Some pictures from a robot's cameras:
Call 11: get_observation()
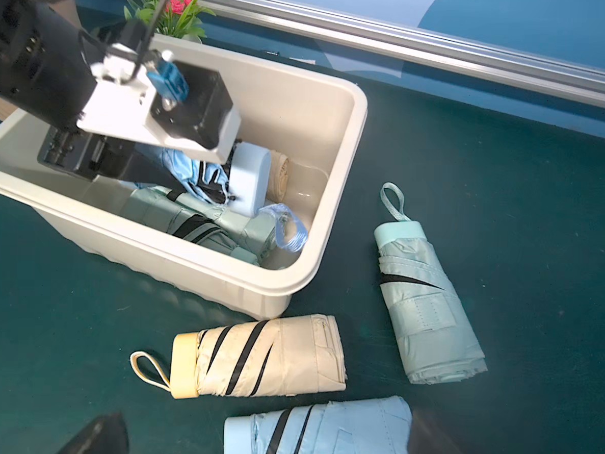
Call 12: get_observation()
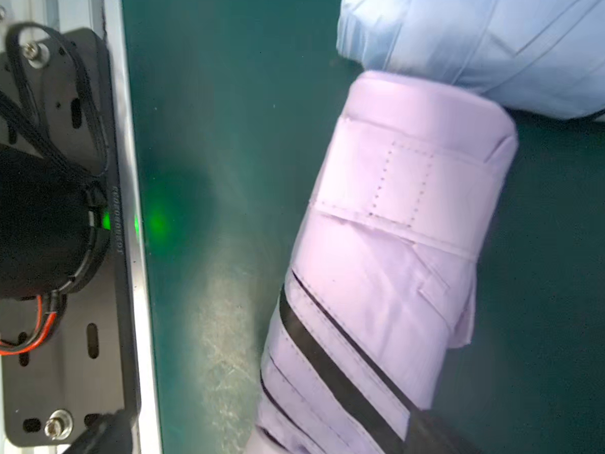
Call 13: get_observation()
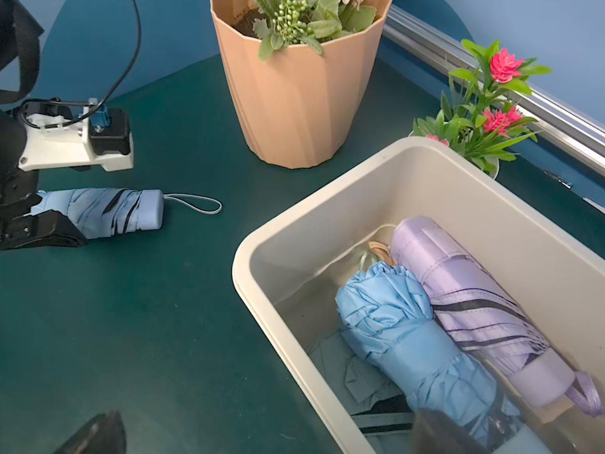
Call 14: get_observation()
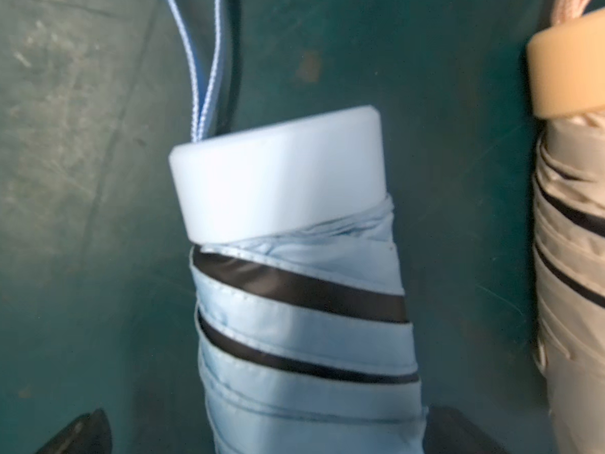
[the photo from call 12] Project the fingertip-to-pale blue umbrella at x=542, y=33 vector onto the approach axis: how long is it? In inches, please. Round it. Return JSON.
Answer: {"result_in": 3}
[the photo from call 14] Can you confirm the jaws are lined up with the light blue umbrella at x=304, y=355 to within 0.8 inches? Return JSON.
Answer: {"result": false}
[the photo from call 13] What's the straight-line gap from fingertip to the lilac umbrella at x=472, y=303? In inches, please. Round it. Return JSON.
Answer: {"result_in": 9}
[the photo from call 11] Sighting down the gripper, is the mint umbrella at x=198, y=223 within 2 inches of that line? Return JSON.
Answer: {"result": false}
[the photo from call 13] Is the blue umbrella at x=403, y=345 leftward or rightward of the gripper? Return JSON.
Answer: {"result": "right"}
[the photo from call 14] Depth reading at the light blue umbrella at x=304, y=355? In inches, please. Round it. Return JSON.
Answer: {"result_in": 3}
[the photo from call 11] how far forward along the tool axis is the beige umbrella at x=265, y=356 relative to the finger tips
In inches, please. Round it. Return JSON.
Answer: {"result_in": 7}
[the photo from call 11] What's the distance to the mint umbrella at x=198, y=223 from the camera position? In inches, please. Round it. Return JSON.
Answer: {"result_in": 14}
